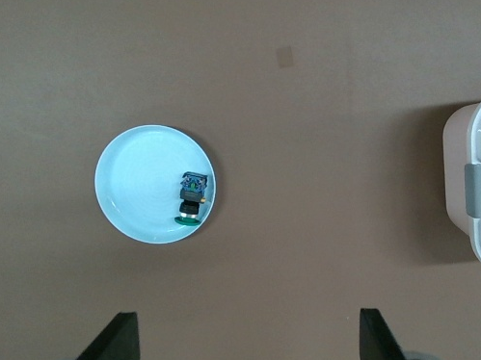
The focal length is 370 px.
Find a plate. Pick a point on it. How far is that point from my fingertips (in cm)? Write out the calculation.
Where the fingertips would meet: at (251, 316), depth ~ 16.4 cm
Plate: at (137, 181), depth ~ 58.3 cm
Forward = object depth - fingertip depth = 58.3 - 16.4 = 41.9 cm
Right of the fingertips ~ -20.5 cm
Down from the fingertips ~ -5.3 cm
Straight-line distance = sqrt(forward**2 + right**2 + down**2) = sqrt(41.9**2 + (-20.5)**2 + (-5.3)**2) = 46.9 cm
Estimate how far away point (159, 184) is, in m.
0.584
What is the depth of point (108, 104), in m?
0.567
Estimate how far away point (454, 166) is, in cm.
50.8
